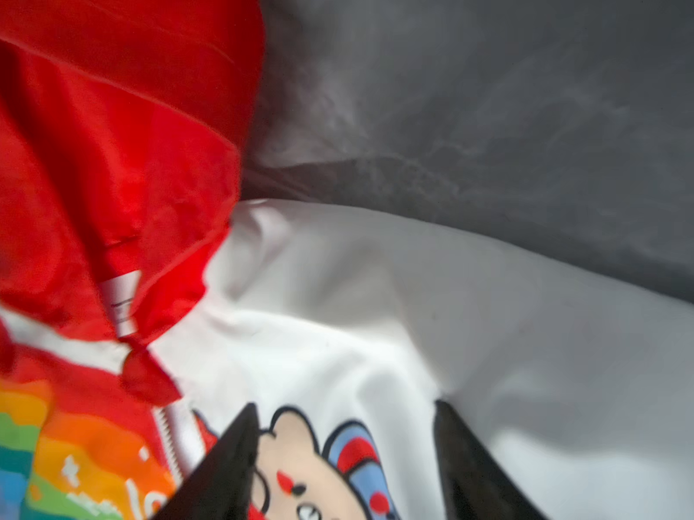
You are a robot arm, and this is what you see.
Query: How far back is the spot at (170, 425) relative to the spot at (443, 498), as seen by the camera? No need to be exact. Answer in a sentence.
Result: Along the optical axis, the spot at (170, 425) is offset behind the spot at (443, 498) by 6 centimetres.
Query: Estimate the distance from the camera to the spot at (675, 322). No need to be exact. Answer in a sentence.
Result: The distance from the camera to the spot at (675, 322) is 10 centimetres.
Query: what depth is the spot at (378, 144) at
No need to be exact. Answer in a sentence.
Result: The distance from the camera to the spot at (378, 144) is 11 centimetres.
